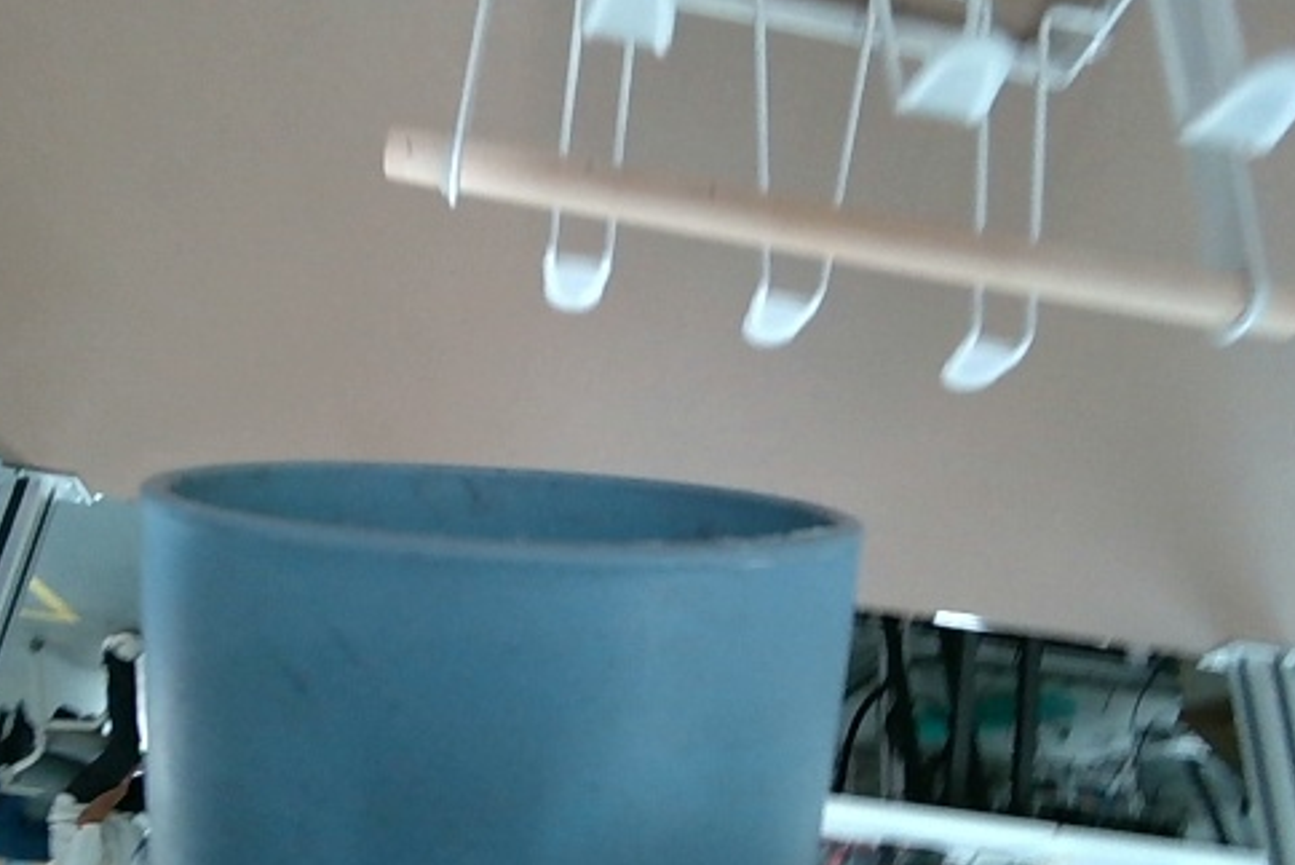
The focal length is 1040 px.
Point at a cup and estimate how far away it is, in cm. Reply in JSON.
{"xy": [496, 794], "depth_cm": 8.5}
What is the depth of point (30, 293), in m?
0.651
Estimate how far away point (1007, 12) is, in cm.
40.0
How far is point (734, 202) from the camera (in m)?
0.266
